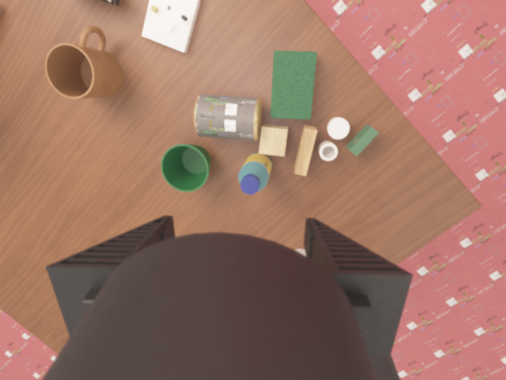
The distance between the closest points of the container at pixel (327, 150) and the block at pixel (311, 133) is 1.4 cm.
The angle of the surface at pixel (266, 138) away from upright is 90 degrees.
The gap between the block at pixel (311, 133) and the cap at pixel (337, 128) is 2.1 cm.
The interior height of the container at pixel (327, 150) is 2.8 cm.
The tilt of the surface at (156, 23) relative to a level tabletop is 0 degrees.
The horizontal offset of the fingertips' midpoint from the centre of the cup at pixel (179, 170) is 17.9 cm.
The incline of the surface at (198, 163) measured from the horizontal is 0 degrees.
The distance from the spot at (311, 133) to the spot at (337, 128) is 5.7 cm.
